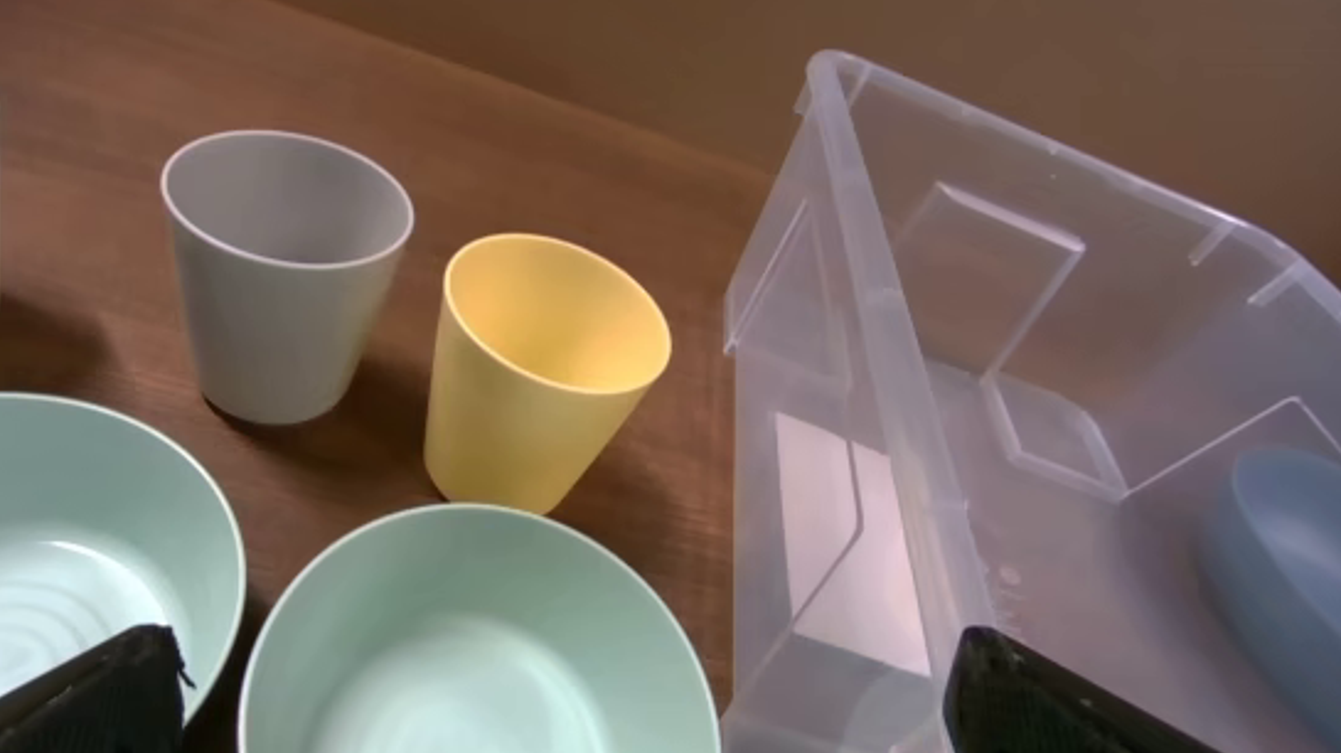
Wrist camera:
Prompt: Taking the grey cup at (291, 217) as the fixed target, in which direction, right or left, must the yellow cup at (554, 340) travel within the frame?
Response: left

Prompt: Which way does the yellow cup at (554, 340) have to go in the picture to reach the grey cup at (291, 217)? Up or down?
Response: up

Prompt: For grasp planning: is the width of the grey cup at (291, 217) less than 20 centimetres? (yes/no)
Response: Yes

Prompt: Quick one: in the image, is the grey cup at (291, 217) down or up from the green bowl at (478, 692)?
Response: up

